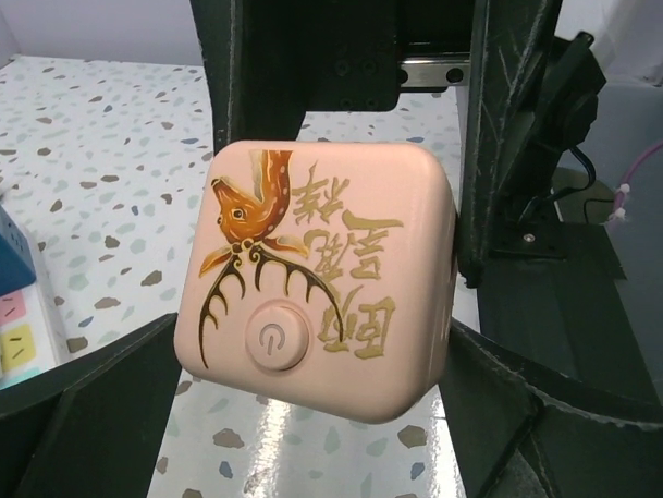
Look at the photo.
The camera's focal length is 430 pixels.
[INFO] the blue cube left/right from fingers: Left: 0.228 m.
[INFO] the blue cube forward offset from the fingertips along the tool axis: 0.115 m.
